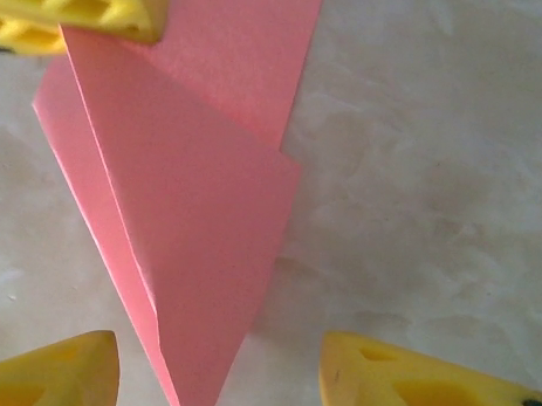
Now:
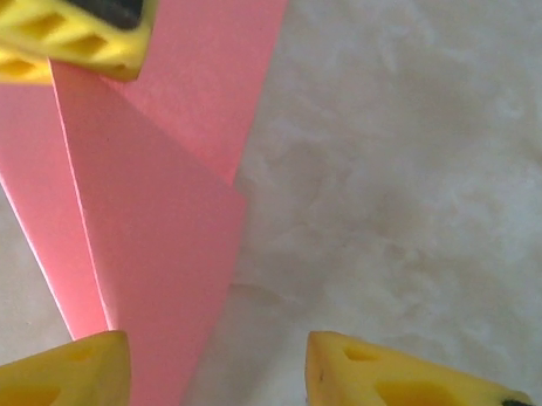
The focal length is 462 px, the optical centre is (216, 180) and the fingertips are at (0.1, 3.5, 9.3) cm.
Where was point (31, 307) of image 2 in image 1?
[77, 273]
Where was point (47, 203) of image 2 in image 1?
[96, 176]
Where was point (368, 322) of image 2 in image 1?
[414, 301]
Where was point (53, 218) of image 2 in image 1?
[102, 191]
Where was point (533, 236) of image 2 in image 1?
out of view
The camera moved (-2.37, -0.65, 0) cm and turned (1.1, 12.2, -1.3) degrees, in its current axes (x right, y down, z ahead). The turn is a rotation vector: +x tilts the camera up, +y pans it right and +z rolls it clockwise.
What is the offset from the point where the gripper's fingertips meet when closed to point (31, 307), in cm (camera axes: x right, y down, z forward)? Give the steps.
In image 1: (77, 273)
Lens distortion: small
Corrected for the turn = (77, 273) rotated by (-1.1, -12.2, 1.3) degrees = (-43, 287)
Disparity in x = -43 - 31 = -74 px
Pixels from centre = -43 - 216 = -259 px
Depth = (focal length × move right - pixels from centre × move ahead) / disparity = (462 × (-2.37) - (-259) × 0) / (-74) = (-1094.94 - 0) / (-74) = -1094.94 / (-74) = 14.8 cm
Right of the camera = (x - centre x) × depth / focal length = (31 - 216) × 14.8 / 462 = -5.9 cm
Down from the camera = (y - centre y) × depth / focal length = (307 - 180) × 14.8 / 462 = 4.1 cm
Offset = (right, down, depth) - fingertips = (-5.9, 4.1, 14.8) - (0.1, 3.5, 9.3) = (-6.0, 0.6, 5.5) cm
Between the fingers? no
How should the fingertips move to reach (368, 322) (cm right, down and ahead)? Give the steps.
In image 1: (414, 301)
Lens distortion: small
Corrected for the turn = (414, 301) rotated by (-1.1, -12.2, 1.3) degrees = (304, 306)
Disparity in x = 304 - 368 = -64 px
Pixels from centre = 304 - 216 = 88 px
Depth = (focal length × move right - pixels from centre × move ahead) / disparity = (462 × (-2.37) - 88 × 0) / (-64) = (-1094.94 - 0) / (-64) = -1094.94 / (-64) = 17.1 cm
Right of the camera = (x - centre x) × depth / focal length = (368 - 216) × 17.1 / 462 = 5.6 cm
Down from the camera = (y - centre y) × depth / focal length = (322 - 180) × 17.1 / 462 = 5.3 cm
Offset = (right, down, depth) - fingertips = (5.6, 5.3, 17.1) - (0.1, 3.5, 9.3) = (5.5, 1.8, 7.8) cm
Between the fingers? no
